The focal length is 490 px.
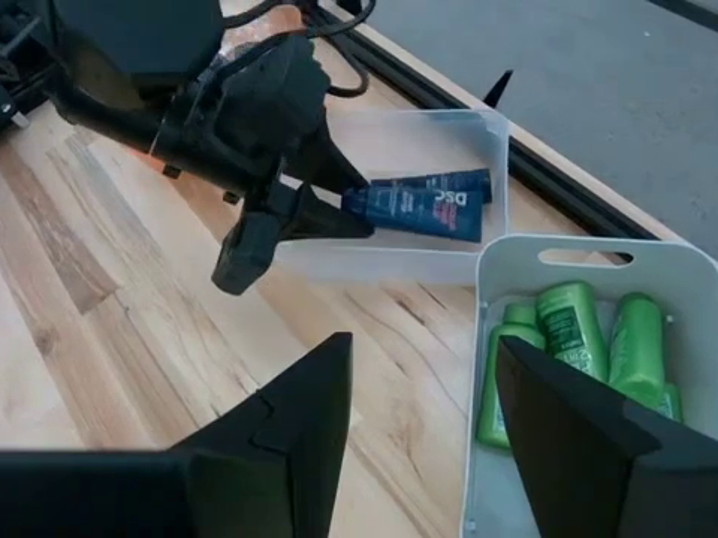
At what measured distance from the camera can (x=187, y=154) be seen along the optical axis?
11.93 inches

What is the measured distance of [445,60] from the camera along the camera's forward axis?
167.2 cm

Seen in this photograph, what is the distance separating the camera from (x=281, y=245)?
37.4cm

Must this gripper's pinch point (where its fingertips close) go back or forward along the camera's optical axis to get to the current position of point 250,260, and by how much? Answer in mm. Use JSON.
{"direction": "forward", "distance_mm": 173}

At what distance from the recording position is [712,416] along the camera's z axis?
259mm

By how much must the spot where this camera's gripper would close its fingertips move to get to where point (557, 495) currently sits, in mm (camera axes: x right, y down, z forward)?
(17, 17, -33)

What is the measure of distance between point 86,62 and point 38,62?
0.045 m

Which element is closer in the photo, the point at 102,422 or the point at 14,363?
the point at 102,422

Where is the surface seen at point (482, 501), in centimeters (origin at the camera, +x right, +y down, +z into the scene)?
(8.1, 15.1, 31.2)

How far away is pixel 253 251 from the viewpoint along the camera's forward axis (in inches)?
11.07

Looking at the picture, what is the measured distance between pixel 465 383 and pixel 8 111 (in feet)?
1.867

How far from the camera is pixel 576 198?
0.383 meters

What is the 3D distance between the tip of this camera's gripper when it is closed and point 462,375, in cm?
25.9

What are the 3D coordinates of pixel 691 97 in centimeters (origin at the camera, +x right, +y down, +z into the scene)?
(100.4, -51.7, 141.7)

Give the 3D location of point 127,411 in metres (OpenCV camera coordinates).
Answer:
(-0.181, 0.112, 0.388)

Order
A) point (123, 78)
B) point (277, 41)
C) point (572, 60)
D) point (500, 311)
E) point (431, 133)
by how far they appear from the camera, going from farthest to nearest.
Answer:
point (572, 60) → point (431, 133) → point (500, 311) → point (277, 41) → point (123, 78)

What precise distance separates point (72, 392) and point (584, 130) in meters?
1.466

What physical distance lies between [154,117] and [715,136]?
62.20 inches

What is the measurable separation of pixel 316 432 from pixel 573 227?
14.57 inches

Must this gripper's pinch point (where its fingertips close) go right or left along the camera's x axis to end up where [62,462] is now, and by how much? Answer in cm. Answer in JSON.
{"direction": "left", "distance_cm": 3.7}

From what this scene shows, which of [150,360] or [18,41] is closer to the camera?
[18,41]

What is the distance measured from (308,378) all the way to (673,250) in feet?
0.929

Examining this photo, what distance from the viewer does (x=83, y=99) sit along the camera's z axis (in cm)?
28.0

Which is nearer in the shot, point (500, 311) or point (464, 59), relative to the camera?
point (500, 311)

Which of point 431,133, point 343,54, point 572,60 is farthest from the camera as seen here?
point 572,60

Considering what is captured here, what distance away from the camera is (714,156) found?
1315 millimetres

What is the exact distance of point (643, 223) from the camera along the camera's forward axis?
36.6 cm
